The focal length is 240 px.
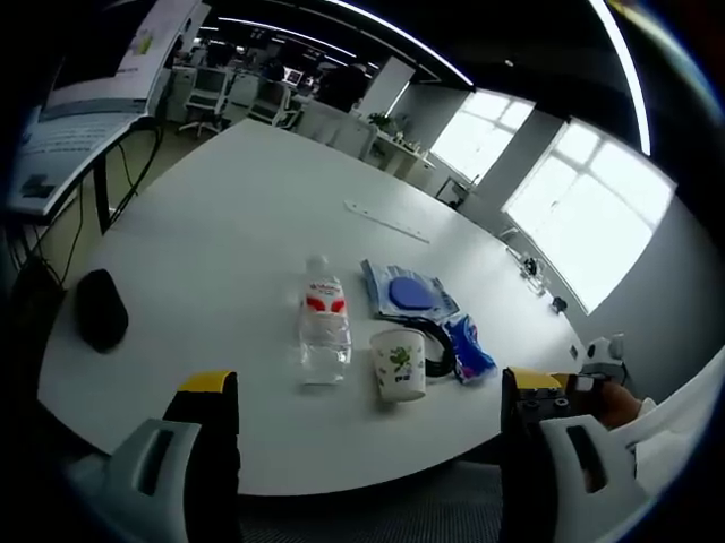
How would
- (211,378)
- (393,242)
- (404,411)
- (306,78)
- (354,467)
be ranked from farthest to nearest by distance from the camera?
(306,78), (393,242), (404,411), (354,467), (211,378)

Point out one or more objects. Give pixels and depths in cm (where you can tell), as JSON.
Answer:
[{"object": "paper cup", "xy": [400, 361], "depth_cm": 26.1}, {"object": "blue mouse", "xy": [410, 293], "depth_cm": 45.2}, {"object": "long pale ruler", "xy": [385, 222], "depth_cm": 67.2}, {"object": "blue tissue pack", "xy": [468, 346], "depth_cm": 40.6}, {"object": "clear water bottle", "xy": [324, 321]}, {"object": "coiled black cable", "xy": [440, 339]}]

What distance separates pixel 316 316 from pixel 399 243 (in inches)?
16.13

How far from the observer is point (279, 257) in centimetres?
35.8

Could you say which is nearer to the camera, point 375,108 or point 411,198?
point 411,198

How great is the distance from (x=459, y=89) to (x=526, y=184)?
10.157ft

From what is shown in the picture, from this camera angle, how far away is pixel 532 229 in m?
2.328

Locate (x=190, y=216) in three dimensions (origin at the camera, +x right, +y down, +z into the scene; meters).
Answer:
(-0.294, -0.086, 0.304)

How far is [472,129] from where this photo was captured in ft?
11.285

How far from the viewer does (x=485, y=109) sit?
321.2 cm

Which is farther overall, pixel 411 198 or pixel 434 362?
pixel 411 198

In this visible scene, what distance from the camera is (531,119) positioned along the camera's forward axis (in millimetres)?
2327

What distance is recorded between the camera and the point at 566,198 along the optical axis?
1953 millimetres

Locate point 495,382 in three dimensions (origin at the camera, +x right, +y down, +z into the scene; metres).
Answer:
(0.259, 0.235, 0.401)

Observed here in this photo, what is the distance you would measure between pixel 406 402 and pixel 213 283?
29.7 cm

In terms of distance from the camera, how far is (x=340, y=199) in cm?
63.1

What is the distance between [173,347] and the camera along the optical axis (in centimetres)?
17.4

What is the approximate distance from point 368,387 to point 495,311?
53.7 cm
